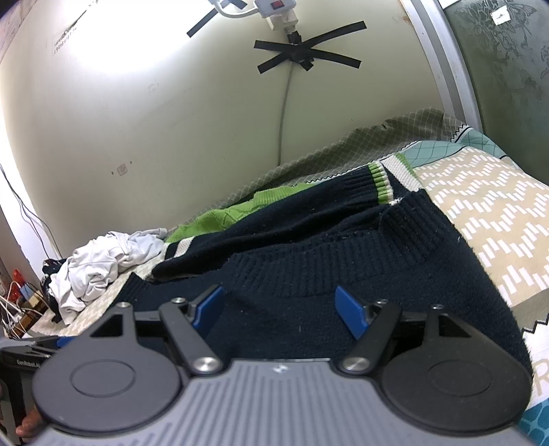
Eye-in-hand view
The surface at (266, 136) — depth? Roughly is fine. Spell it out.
four hundred seventy-seven millimetres
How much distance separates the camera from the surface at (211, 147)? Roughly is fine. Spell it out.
four hundred ninety-seven millimetres
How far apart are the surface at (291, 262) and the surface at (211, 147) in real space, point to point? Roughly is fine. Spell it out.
three hundred eighty-five millimetres
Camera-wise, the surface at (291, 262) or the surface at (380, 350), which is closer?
the surface at (380, 350)
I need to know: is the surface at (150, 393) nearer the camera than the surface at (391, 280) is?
yes
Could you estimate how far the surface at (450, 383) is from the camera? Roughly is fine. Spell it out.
forty-four millimetres
